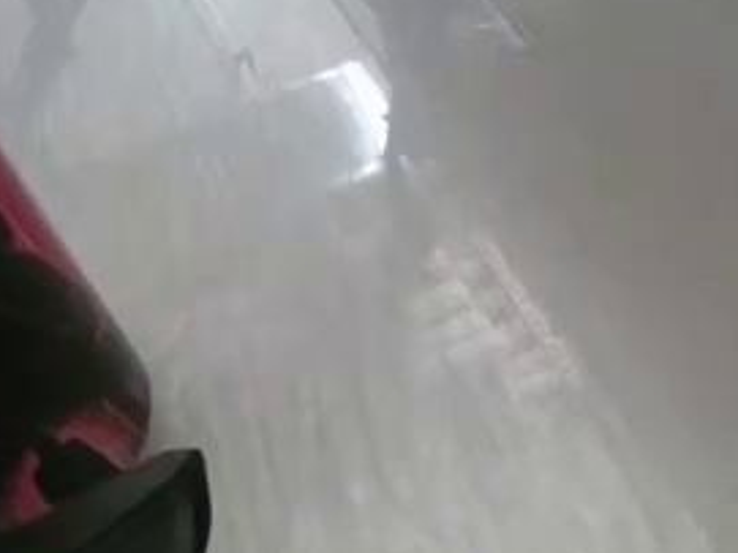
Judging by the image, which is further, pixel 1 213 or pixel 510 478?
pixel 510 478

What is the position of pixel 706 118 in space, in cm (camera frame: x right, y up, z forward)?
(9.8, 4.6, 25.1)

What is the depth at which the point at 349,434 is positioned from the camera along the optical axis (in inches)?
8.06

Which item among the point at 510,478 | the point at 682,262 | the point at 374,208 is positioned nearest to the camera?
the point at 510,478

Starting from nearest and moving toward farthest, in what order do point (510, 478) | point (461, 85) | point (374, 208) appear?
point (510, 478), point (374, 208), point (461, 85)

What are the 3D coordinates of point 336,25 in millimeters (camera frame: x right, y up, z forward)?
(-10, 85, 313)

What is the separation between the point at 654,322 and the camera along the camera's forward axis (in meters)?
0.209

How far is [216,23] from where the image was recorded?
1.071 feet

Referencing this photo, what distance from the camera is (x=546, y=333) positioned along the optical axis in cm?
21.3

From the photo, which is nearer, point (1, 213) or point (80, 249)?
point (1, 213)

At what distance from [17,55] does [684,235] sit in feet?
0.797

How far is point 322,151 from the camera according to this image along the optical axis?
0.271m

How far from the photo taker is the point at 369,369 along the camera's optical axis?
0.709ft

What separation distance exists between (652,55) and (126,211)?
0.167 m

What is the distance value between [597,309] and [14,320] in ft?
0.426

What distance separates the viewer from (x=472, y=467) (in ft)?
0.634

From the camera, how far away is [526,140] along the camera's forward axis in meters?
0.259

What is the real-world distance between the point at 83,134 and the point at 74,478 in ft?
0.486

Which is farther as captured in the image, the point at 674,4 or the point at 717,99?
the point at 674,4

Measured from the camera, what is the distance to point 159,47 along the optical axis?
32.2 cm

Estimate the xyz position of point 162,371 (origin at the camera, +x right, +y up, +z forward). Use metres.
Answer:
(-0.051, -0.024, 0.228)

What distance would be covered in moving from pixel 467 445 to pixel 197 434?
2.54 inches

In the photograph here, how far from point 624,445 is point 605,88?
0.123m
